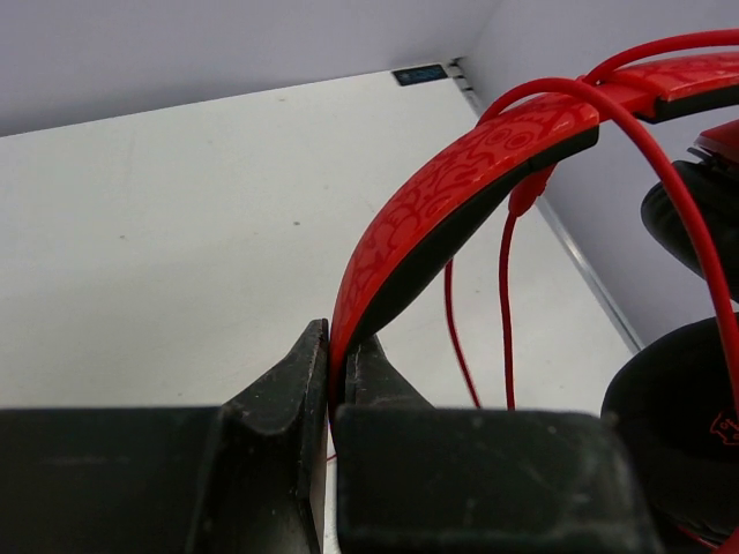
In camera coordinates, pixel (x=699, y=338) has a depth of one hundred fifty-five millimetres.
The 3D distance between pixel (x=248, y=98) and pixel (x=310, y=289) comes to two hundred ninety-nine millimetres.
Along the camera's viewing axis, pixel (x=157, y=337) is four hundred ninety-three millimetres out.
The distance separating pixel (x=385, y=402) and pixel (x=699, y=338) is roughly one hundred thirty-four millimetres.
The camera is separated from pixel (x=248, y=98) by six hundred forty-seven millimetres.
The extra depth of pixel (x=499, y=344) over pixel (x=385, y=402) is five hundred thirty-five millimetres.
